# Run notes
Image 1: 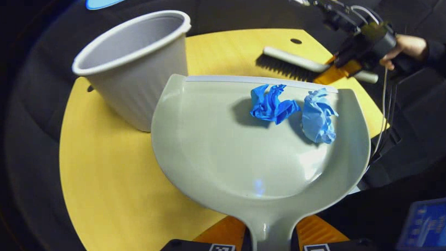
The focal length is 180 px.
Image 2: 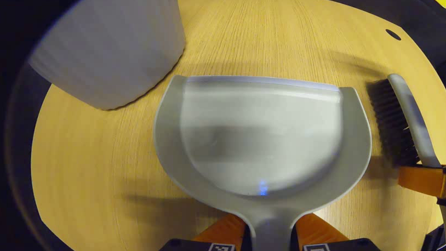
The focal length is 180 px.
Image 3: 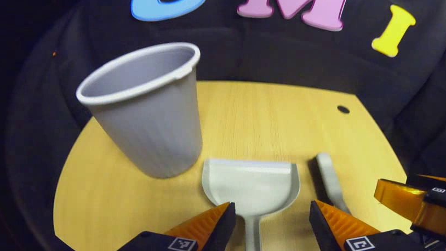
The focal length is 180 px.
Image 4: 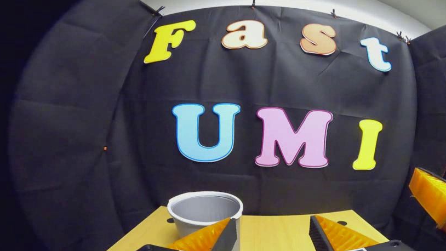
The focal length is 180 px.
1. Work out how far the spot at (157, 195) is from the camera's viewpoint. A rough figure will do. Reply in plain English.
Maybe 596 mm.
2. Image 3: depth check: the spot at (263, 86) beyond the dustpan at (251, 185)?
yes
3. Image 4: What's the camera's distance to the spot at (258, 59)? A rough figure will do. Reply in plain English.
About 527 mm.
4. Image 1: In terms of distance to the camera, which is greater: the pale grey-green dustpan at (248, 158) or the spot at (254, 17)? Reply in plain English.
The spot at (254, 17), I'd say.
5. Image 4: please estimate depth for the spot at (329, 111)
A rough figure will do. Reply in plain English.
I'd estimate 477 mm.
